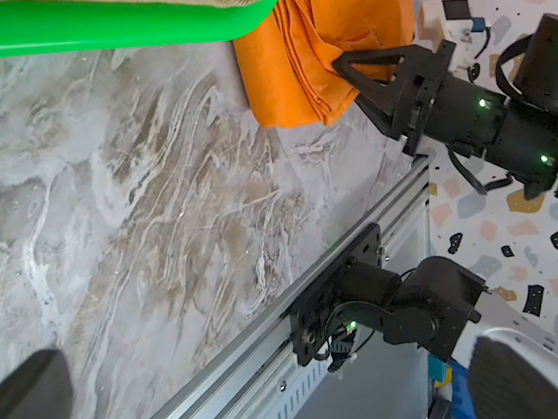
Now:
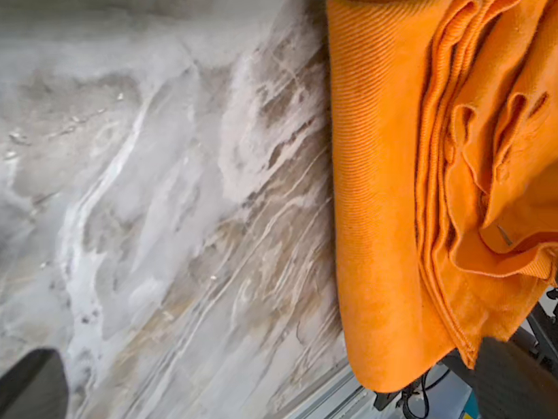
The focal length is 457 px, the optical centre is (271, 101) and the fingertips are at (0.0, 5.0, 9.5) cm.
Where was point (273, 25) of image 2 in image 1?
[104, 134]
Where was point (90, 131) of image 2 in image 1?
[25, 206]
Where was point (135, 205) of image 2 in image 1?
[57, 237]
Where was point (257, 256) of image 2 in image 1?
[142, 256]
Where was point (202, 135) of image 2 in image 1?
[83, 195]
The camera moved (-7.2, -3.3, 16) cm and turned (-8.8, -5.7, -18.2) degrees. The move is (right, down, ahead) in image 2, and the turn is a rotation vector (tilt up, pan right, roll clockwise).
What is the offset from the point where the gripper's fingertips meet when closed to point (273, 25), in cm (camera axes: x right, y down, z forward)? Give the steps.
Same point in image 1: (104, 134)
Lens distortion: small
Corrected for the turn = (104, 134) rotated by (8.8, 5.7, 18.2) degrees = (161, 19)
Shift in x = 161 - 273 = -112 px
Pixels from centre = 161 - 271 = -110 px
Depth = (focal length * move right - pixels from centre * move ahead) / shift = (457 * (-7.2) - (-110) * 16) / (-112) = (-3290.4 - (-1760)) / (-112) = -1530.4 / (-112) = 13.7 cm
Right of the camera: about 0.1 cm
Down from the camera: about -2.1 cm
From the fingertips = (right, down, depth) - fingertips = (0.1, -2.1, 13.7) - (0.0, 5.0, 9.5) = (0.1, -7.1, 4.2) cm
Between the fingers? no
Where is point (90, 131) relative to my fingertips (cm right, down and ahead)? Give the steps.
Same point in image 1: (25, 206)
Lens distortion: small, but non-square pixels can throw off triangulation
Estimated depth: about 11.1 cm
Right of the camera = (x - centre x) * depth / focal length = (90 - 271) * 11.1 / 457 = -4.4 cm
Down from the camera = (y - centre y) * depth / focal length = (131 - 101) * 11.1 / 457 = 0.7 cm
From the fingertips = (right, down, depth) - fingertips = (-4.4, 0.7, 11.1) - (0.0, 5.0, 9.5) = (-4.4, -4.3, 1.6) cm
Between the fingers? no
